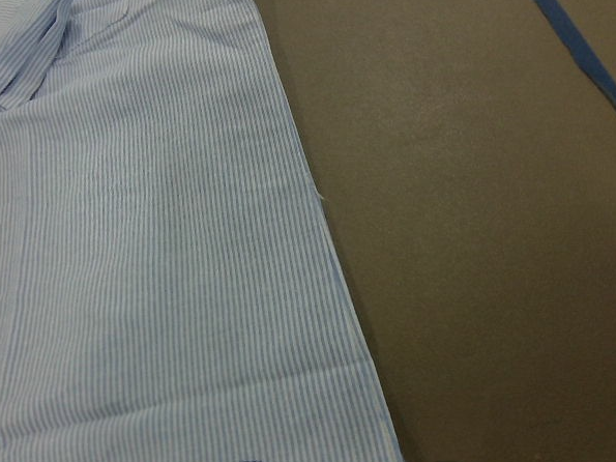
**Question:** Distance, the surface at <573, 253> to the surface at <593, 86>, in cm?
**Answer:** 8.4

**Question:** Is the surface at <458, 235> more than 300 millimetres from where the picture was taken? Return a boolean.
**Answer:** false

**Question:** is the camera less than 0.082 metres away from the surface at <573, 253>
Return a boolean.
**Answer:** false

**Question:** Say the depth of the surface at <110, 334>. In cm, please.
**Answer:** 21.2

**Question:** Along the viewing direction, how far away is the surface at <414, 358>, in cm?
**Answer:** 18.2

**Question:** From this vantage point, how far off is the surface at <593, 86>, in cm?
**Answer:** 21.6

